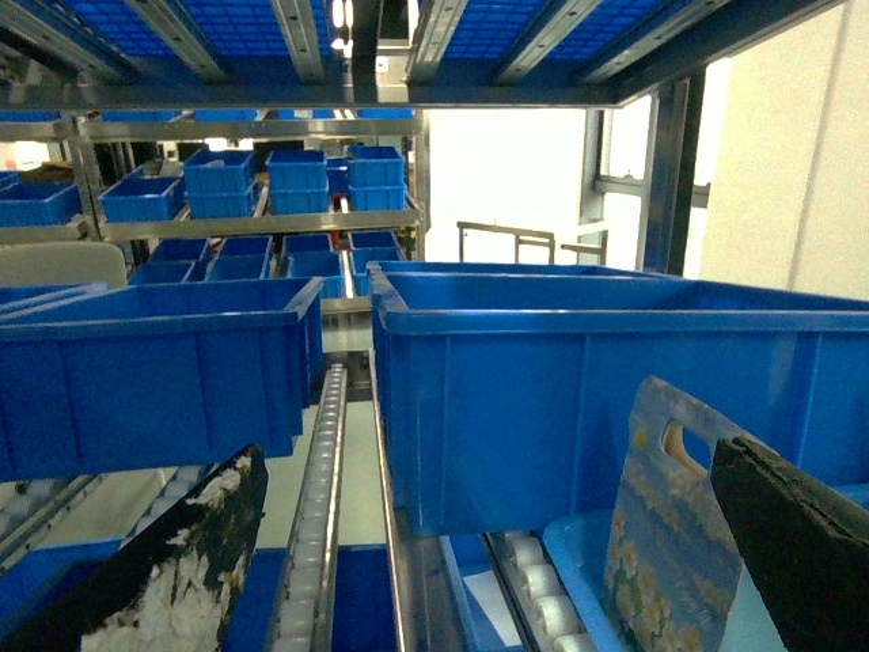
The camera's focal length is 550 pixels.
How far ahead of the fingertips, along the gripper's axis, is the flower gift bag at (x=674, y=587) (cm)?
9.2 centimeters along the approach axis.
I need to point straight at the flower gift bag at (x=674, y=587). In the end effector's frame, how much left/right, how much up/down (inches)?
Shift 4.0 inches to the right and 6.8 inches down.
